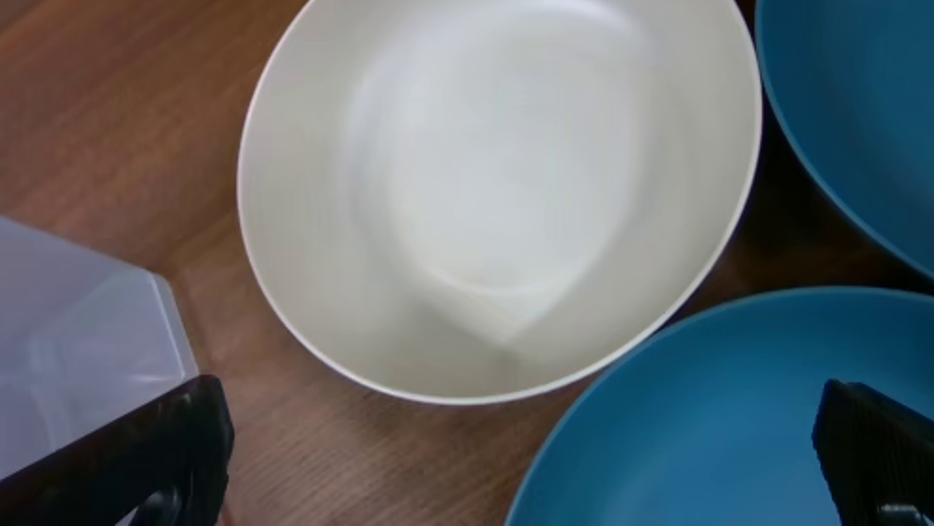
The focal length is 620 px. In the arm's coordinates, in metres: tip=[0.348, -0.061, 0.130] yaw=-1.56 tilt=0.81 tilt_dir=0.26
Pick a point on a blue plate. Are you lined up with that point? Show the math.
Blue plate: at (677, 449)
Where the gripper would land if lowered vertically: (622, 408)
Error right in the image ≈ 0.015 m
Error up in the image ≈ -0.012 m
Image right, in the arm's axes = (cos(yaw), sin(yaw)) = (cos(-1.56), sin(-1.56)) = (0.011, -1.000)
Image up, in the arm's axes = (-sin(yaw), cos(yaw)) = (1.000, 0.011)
Move = error right × image right + error up × image up = 0.015 × (0.011, -1.000) + (-0.012) × (1.000, 0.011) = (-0.012, -0.015) m
New position = tip + move = (0.348, -0.061) + (-0.012, -0.015) = (0.336, -0.076) m
Length of the move = √((-0.012)² + (-0.015)²) = 0.019 m
Lined up (within 0.02 m)? 0.019 < 0.02, so yes
